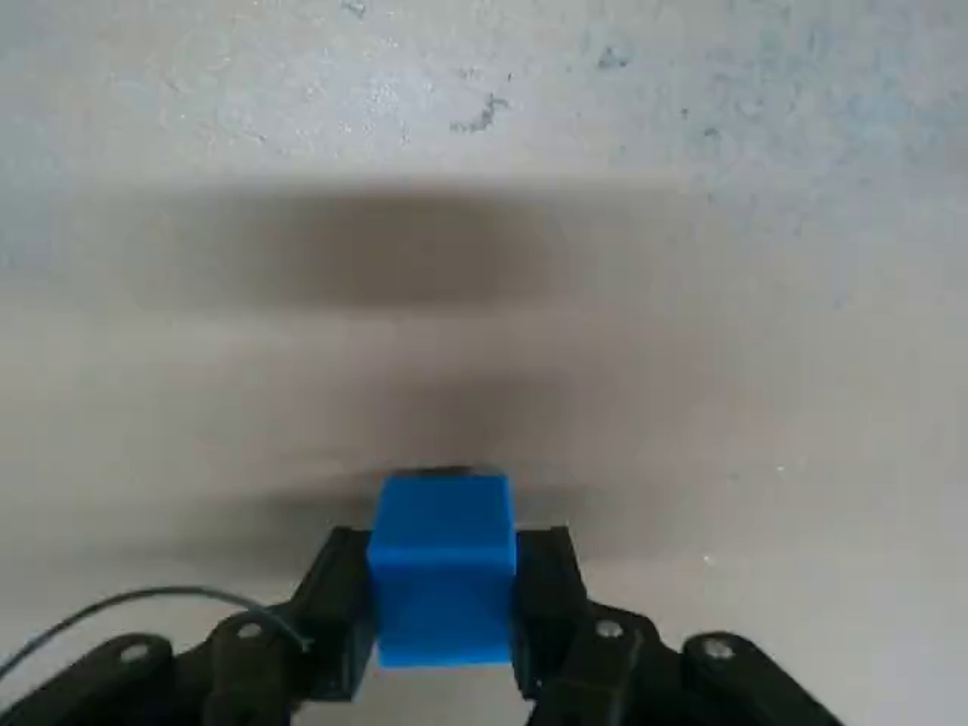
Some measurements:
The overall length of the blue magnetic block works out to 46 millimeters.
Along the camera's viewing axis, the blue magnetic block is 125 millimeters out.
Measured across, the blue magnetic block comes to 31 millimeters.
